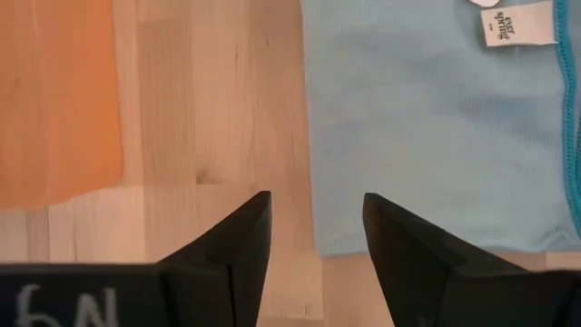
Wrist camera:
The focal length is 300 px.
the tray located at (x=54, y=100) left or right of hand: left
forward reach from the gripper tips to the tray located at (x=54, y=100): 4.4 inches
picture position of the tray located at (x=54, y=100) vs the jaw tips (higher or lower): higher
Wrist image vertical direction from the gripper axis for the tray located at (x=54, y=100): up
